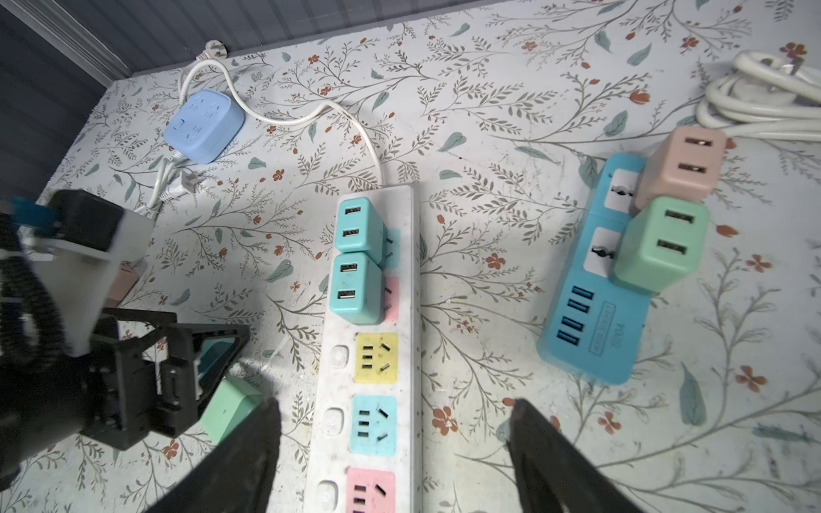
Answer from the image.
Operator: Suppose the green charger seen at <663, 241> is centered in the frame; which way should the camera turn to center the power strip seen at <366, 437> instead, left or right?
Robot: left
Operator: Loading items starting from the right side of the image, is the power strip seen at <366, 437> loaded after or before the green charger seen at <663, 241>?
Robot: after
